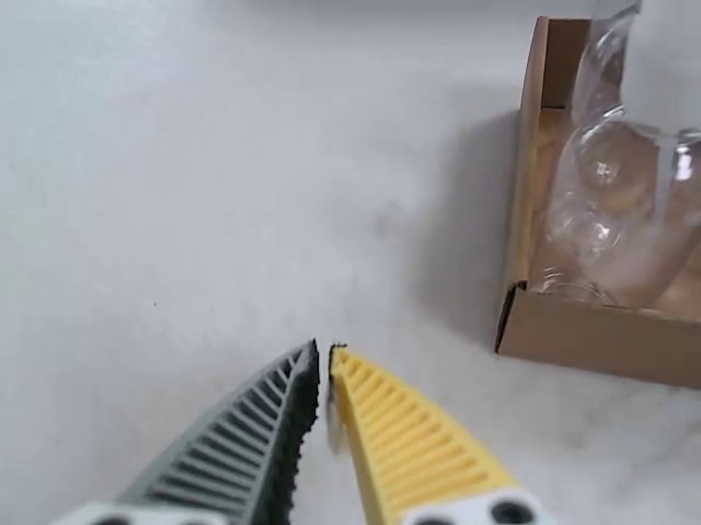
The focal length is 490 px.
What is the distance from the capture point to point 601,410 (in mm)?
176

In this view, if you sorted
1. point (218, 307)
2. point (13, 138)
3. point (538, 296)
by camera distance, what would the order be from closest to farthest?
point (538, 296), point (218, 307), point (13, 138)

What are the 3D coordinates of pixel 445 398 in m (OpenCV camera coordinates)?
(0.035, 0.050, 0.185)

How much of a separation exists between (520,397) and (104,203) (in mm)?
223

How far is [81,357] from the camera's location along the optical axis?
21.1 cm

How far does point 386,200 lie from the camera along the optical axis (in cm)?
24.0

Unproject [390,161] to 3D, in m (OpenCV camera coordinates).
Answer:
(0.021, -0.053, 0.255)

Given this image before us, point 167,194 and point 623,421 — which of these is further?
point 167,194

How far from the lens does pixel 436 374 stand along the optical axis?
18.8 cm

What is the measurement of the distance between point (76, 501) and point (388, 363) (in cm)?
12.4

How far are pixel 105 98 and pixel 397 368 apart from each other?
0.26m

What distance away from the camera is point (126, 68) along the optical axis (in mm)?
331

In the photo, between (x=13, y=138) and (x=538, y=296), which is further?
(x=13, y=138)

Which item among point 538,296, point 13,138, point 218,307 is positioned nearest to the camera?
point 538,296

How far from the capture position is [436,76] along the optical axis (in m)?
0.29

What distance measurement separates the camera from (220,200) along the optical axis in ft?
0.83

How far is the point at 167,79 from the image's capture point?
0.32 m

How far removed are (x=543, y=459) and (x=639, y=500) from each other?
30 mm

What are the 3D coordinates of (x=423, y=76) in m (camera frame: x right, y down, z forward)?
(0.043, -0.111, 0.293)

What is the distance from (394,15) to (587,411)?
0.907 ft

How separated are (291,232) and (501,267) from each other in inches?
3.82

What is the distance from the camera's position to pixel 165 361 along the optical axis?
0.20 metres

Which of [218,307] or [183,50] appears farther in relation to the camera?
[183,50]
